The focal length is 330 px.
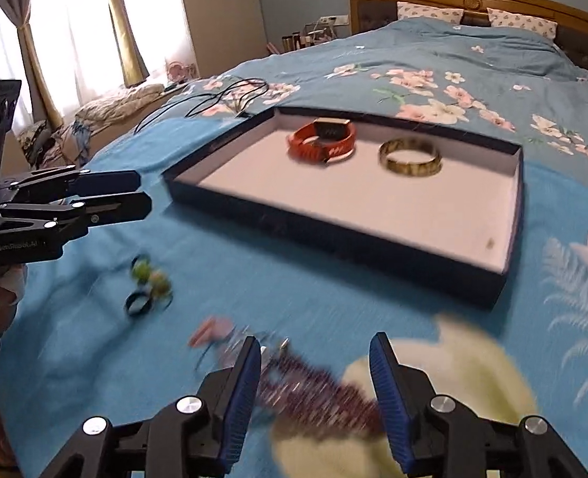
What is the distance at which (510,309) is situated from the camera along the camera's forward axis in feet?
0.516

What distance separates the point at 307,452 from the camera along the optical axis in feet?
0.403

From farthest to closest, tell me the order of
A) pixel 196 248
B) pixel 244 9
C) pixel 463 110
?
pixel 244 9, pixel 463 110, pixel 196 248

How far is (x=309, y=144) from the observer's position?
31.1cm

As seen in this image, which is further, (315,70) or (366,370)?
(315,70)

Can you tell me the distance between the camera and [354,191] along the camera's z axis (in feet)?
0.882

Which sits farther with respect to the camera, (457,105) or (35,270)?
(457,105)

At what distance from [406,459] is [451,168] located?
278 millimetres

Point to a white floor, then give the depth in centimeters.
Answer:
(364, 211), 24.8 centimeters

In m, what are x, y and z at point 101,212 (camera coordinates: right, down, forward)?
(-0.115, -0.018, 0.169)

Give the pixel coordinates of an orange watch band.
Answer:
(324, 141)

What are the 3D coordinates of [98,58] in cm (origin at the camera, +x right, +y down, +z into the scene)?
(-153.2, -143.3, 190.1)

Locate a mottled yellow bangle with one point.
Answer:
[410, 157]

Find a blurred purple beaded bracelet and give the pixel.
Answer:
[322, 393]

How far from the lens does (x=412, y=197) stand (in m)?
0.253

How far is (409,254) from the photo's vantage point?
0.564ft

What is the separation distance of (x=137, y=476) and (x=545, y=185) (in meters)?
0.382

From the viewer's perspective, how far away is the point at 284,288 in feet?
0.665

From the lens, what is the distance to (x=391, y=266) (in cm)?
18.7

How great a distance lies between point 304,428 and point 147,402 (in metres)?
0.091

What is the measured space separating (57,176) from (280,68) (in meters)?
1.145
